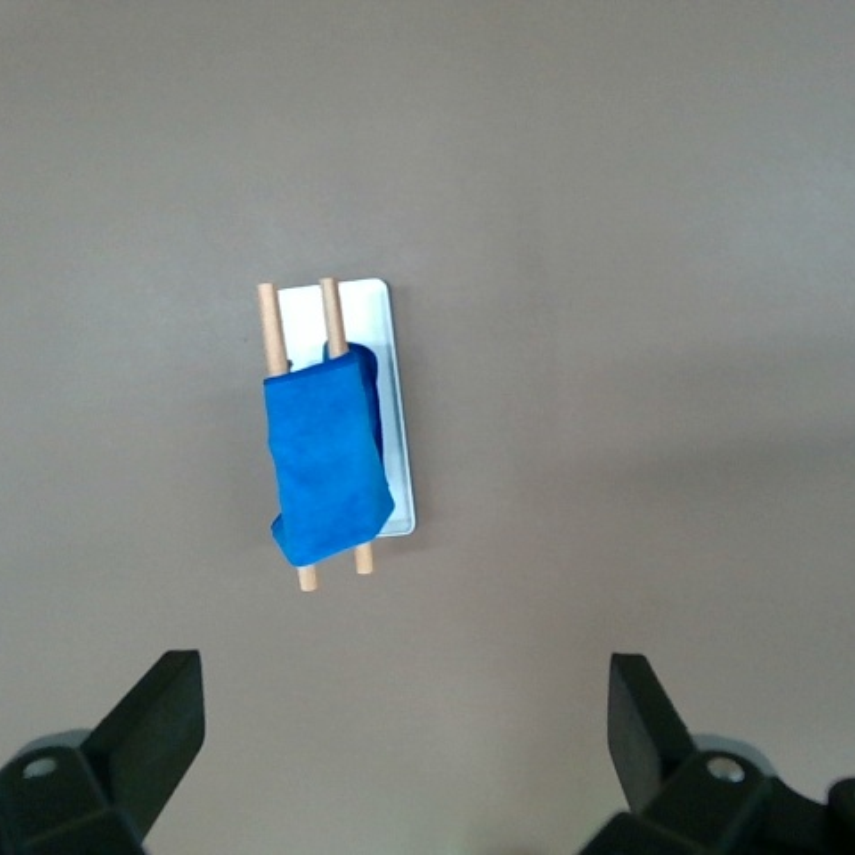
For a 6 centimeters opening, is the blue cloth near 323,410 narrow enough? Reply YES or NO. NO.
